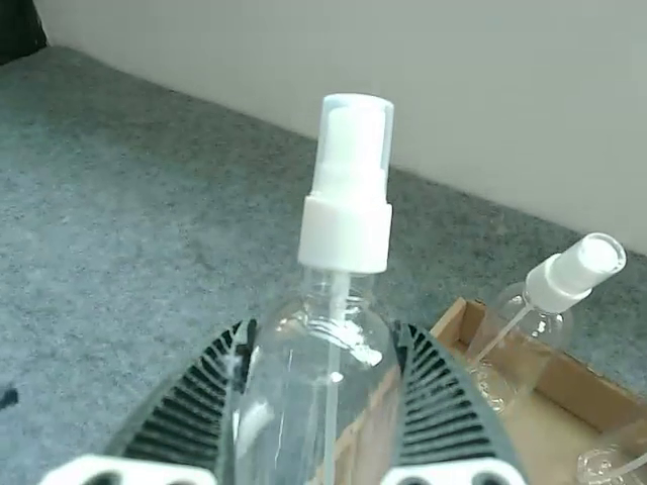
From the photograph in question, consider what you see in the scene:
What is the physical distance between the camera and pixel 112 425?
265 millimetres

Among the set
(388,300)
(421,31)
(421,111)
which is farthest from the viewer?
(421,111)

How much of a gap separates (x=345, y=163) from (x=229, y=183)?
333mm

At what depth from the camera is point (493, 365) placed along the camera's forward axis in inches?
10.03

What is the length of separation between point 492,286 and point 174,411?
0.990 feet

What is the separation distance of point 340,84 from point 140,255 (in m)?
0.23

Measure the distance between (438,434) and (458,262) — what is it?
11.38 inches

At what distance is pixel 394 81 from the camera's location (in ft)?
1.29

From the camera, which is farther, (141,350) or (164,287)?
(164,287)

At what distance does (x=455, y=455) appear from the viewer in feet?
0.27

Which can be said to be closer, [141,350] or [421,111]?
[141,350]

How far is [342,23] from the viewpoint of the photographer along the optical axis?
38.6 centimetres

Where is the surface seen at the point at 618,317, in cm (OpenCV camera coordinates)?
(20.5, 5.4, 33.0)

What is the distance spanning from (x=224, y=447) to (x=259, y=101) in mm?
447

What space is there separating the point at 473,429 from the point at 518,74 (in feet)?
1.07

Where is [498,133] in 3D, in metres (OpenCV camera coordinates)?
(0.136, -0.091, 0.378)

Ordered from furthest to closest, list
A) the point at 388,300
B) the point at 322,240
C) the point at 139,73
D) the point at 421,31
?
1. the point at 139,73
2. the point at 421,31
3. the point at 388,300
4. the point at 322,240

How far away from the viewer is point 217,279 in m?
0.34

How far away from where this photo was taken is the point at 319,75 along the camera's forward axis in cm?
42.8

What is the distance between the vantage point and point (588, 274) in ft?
0.58

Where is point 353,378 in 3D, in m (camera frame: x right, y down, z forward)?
(0.004, 0.031, 0.104)

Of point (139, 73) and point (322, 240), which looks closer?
point (322, 240)

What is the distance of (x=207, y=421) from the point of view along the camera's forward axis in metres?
0.09
